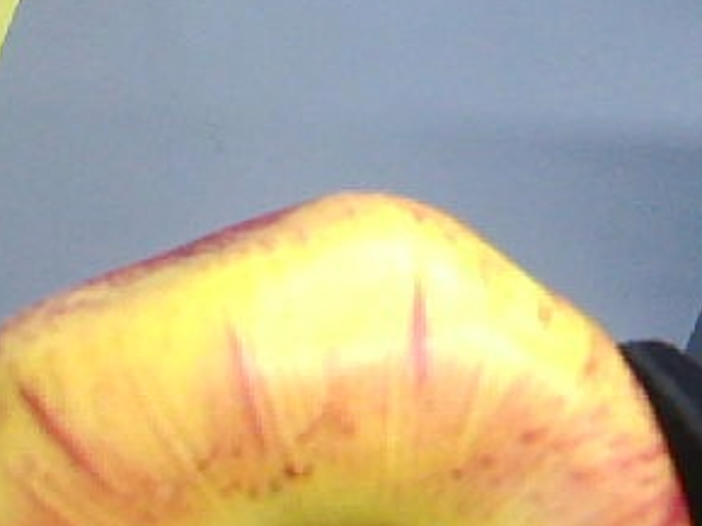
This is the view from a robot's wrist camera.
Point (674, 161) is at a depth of 1.78 meters.
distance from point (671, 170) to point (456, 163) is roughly 0.31 meters
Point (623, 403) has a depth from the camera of 0.10 meters.
